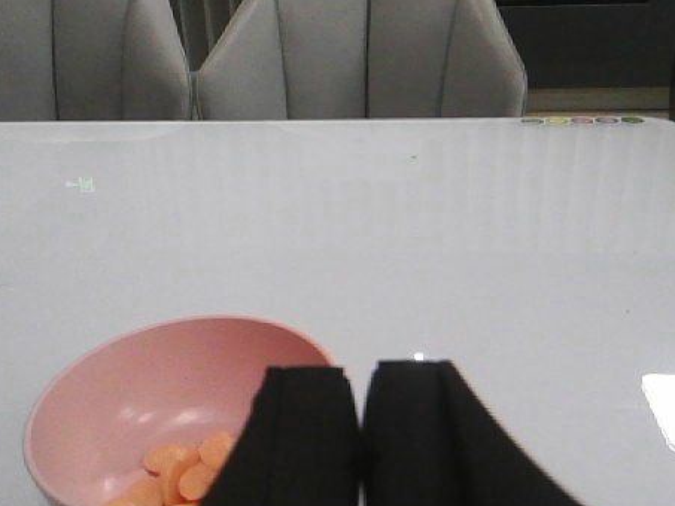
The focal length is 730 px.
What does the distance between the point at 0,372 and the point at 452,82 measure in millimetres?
817

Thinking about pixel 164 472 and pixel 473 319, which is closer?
pixel 164 472

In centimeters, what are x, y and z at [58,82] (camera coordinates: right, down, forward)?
(-45.9, -28.2, 120.8)

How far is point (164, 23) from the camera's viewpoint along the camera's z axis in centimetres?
111.5

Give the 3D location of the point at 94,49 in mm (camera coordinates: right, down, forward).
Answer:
(-387, -325, 1166)

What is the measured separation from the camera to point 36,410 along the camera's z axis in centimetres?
32.3

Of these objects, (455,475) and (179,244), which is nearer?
(455,475)

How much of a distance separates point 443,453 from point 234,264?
0.475 metres

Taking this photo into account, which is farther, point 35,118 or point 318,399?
point 35,118

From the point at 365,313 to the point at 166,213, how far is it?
0.244 meters

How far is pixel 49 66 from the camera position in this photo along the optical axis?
120.3 cm

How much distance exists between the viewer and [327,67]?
3.779 ft

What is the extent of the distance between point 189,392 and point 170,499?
5.3cm

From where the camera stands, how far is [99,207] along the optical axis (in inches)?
26.25

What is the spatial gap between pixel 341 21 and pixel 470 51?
0.713 ft

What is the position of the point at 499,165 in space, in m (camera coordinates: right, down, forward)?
(0.162, -0.087, 0.728)

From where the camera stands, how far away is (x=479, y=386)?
421 millimetres

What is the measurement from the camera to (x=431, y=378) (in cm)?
11.0

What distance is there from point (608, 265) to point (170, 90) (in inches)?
29.30

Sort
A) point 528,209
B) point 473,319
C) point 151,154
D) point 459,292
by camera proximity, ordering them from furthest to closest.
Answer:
point 151,154 → point 528,209 → point 459,292 → point 473,319

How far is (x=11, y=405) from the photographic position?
1.368ft

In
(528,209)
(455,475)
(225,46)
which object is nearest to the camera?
(455,475)

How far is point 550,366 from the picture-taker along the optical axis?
0.436 m
